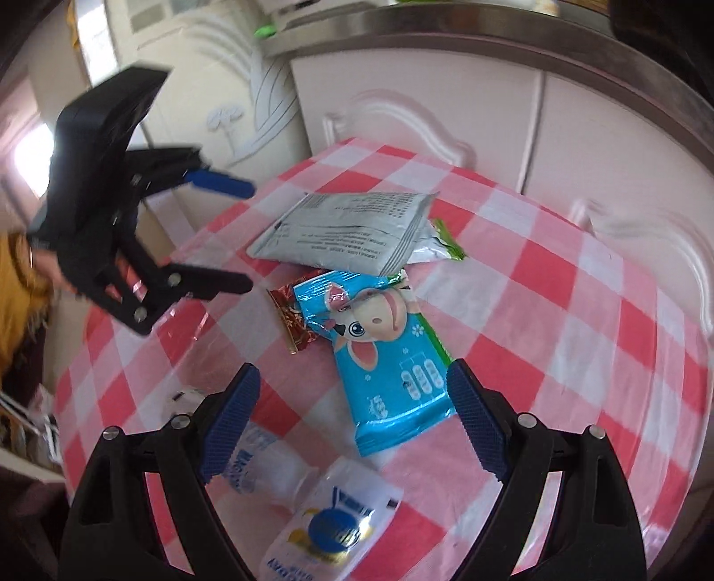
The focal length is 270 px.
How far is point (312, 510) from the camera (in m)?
0.088
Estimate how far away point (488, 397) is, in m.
0.083
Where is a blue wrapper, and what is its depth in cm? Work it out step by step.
Pixel: (392, 362)
Opposite edges: (338, 368), (432, 330)
Size in pixels = √((432 − 338)² + (368 − 330)²) = 101 px
True size ≈ 5.8 cm
Distance from the camera = focal length × true size ÷ size in pixels = 270 × 5.8 ÷ 101 = 15.5 cm
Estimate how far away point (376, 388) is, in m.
0.140
